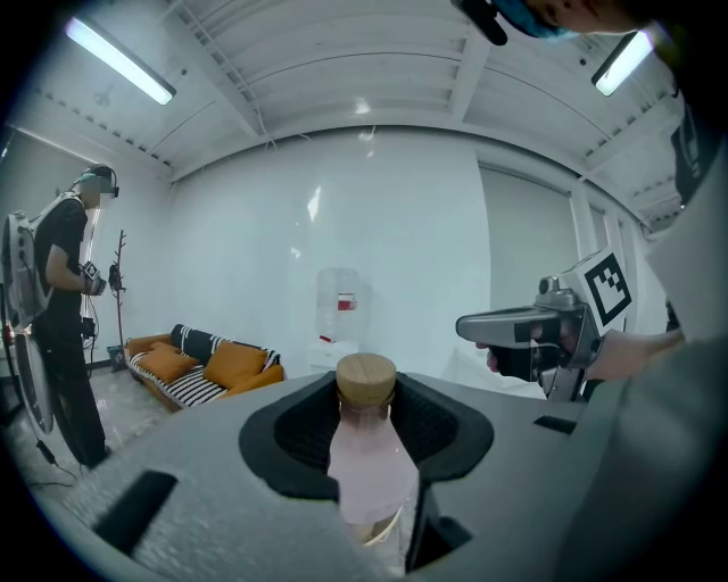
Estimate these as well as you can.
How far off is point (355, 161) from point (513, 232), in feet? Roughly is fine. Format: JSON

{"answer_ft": 5}

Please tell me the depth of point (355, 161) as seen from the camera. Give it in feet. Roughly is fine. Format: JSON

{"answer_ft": 4}

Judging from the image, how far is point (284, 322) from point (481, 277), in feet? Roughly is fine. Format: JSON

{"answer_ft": 5}

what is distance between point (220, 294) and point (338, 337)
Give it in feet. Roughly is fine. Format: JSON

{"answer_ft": 4}

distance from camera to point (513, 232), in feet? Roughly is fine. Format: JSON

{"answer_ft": 4}

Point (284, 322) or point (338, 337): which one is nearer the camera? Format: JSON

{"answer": "point (338, 337)"}

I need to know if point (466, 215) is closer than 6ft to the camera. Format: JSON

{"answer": true}

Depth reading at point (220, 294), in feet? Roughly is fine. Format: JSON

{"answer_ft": 5}

